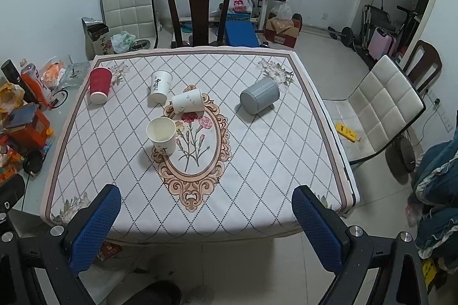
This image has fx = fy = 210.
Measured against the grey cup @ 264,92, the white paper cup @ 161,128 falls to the left in the image.
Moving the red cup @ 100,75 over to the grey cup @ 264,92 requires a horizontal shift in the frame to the right.
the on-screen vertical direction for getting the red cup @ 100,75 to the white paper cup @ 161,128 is down
